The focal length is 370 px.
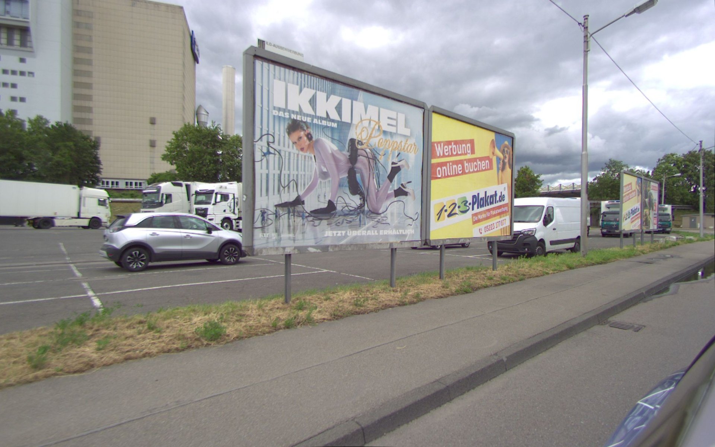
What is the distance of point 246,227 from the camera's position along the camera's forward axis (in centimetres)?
491

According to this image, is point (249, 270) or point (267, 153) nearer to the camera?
point (267, 153)

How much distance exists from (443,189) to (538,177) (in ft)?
252

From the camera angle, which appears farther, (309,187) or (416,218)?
(416,218)

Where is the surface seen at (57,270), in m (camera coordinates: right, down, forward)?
(-8.14, 1.37, 10.19)

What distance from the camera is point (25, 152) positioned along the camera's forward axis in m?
56.1

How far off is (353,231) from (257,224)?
178 cm

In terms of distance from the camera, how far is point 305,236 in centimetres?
565

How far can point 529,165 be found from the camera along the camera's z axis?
77087 mm

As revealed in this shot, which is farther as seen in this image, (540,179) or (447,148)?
(540,179)

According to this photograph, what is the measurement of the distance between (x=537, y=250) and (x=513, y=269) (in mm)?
5621

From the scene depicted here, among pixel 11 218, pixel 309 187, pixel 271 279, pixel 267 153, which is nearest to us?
pixel 267 153

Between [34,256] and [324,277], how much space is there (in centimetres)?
1236

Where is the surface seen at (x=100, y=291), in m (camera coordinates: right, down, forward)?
(-4.84, 1.34, 7.09)

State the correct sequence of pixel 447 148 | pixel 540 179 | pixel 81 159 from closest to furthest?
pixel 447 148
pixel 81 159
pixel 540 179

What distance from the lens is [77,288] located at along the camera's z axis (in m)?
7.44

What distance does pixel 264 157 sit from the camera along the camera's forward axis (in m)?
5.17

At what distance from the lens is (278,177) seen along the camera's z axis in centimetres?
535

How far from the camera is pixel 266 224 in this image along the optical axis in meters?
5.19

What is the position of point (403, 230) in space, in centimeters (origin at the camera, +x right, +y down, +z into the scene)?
(97, 20, 707)

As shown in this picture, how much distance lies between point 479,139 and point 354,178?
408cm

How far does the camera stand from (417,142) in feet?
23.8

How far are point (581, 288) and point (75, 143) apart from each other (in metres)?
72.7
